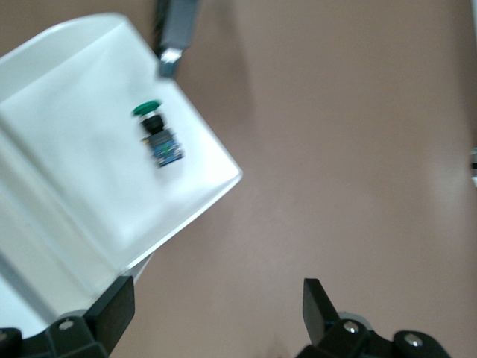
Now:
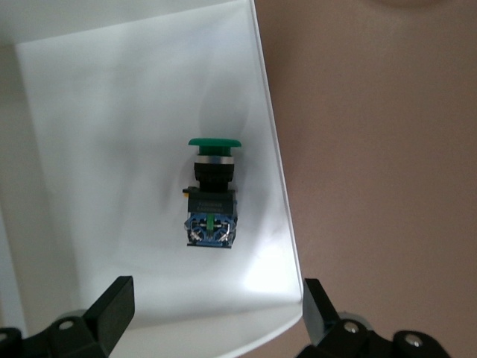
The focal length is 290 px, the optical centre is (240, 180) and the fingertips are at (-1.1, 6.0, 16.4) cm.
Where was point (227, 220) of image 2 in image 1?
[174, 143]
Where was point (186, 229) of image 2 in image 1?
[155, 159]
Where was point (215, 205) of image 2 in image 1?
[161, 138]
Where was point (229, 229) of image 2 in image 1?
[178, 147]
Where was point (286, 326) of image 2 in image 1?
[229, 186]
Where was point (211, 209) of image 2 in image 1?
[161, 141]
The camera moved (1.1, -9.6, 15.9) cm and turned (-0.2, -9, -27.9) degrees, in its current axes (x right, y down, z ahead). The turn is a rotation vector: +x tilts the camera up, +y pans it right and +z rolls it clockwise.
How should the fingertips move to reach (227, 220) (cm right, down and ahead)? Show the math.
Same point in image 1: (174, 143)
Lens distortion: small
With the camera's turn undone = (174, 143) rotated by (0.2, 9, 27.9) degrees = (243, 127)
Disparity in y = 127 − 220 = -93 px
Pixels from centre = 127 − 180 = -53 px
Depth = (focal length × move down − pixels from centre × move ahead) ÷ disparity = (290 × (-9.6) − (-53) × 15.9) ÷ (-93) = (-2784 − (-842.7)) ÷ (-93) = -1941.3 ÷ (-93) = 20.9 cm
Right of the camera = (x − centre x) × depth ÷ focal length = (227 − 240) × 20.9 ÷ 290 = -0.9 cm
Down from the camera = (y − centre y) × depth ÷ focal length = (220 − 180) × 20.9 ÷ 290 = 2.9 cm
Offset = (right, down, depth) − fingertips = (-0.9, 2.9, 20.9) − (-1.1, 6.0, 16.4) = (0.2, -3.1, 4.5) cm
If I closed now, would that point be between the fingertips? no
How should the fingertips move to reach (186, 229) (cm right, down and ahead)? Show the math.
Same point in image 1: (155, 159)
Lens distortion: small
With the camera's turn undone = (155, 159) rotated by (0.2, 9, 27.9) degrees = (220, 133)
Disparity in y = 133 − 229 = -96 px
Pixels from centre = 133 − 180 = -47 px
Depth = (focal length × move down − pixels from centre × move ahead) ÷ disparity = (290 × (-9.6) − (-47) × 15.9) ÷ (-96) = (-2784 − (-747.3)) ÷ (-96) = -2036.7 ÷ (-96) = 21.2 cm
Right of the camera = (x − centre x) × depth ÷ focal length = (186 − 240) × 21.2 ÷ 290 = -3.9 cm
Down from the camera = (y − centre y) × depth ÷ focal length = (229 − 180) × 21.2 ÷ 290 = 3.6 cm
Offset = (right, down, depth) − fingertips = (-3.9, 3.6, 21.2) − (-1.1, 6.0, 16.4) = (-2.8, -2.4, 4.8) cm
If I closed now, would that point be between the fingertips? no
